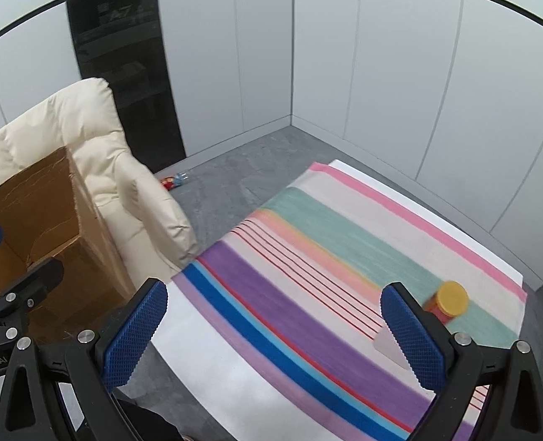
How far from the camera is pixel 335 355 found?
0.306m

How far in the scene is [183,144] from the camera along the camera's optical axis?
3.971ft

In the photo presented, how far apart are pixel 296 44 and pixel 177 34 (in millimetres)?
700

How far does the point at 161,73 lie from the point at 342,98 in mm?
898

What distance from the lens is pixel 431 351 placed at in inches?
2.44

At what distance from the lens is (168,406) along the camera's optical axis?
579mm

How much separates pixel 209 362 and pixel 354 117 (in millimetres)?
1274

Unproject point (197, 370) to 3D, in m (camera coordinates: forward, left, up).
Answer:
(0.294, 0.099, -0.203)

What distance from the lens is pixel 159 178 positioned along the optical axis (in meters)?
1.220

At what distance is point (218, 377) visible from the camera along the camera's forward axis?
28.9cm

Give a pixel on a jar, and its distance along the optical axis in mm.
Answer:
[449, 304], 279 mm

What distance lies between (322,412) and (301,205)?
362 millimetres

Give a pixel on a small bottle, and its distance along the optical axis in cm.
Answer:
[175, 182], 121.0 cm

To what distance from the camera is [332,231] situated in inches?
17.69

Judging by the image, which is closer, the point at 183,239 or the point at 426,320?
the point at 426,320

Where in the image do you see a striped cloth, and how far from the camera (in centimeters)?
(313, 292), 37.2 centimeters

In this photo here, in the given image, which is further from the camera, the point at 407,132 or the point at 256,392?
the point at 407,132

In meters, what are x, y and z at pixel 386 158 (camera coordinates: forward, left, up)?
(1.189, -0.585, 0.310)

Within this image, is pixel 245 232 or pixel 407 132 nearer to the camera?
pixel 245 232

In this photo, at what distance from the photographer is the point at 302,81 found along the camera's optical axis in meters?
1.338
